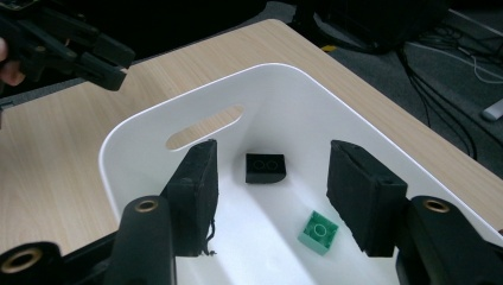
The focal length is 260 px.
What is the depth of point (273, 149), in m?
0.32
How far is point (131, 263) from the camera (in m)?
0.05
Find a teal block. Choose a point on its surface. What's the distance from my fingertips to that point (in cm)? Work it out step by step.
Where the fingertips would meet: pixel (271, 157), depth ≈ 11.2 cm
Teal block: pixel (317, 235), depth ≈ 26.8 cm
Ahead = object depth - fingertip depth = 26.8 - 11.2 = 15.6 cm
Right of the fingertips ≈ 6.0 cm
Down from the fingertips ≈ 9.1 cm
Total distance = sqrt(ahead^2 + right^2 + down^2) = sqrt(15.6^2 + 6.0^2 + 9.1^2) = 19.0 cm
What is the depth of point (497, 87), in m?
1.49
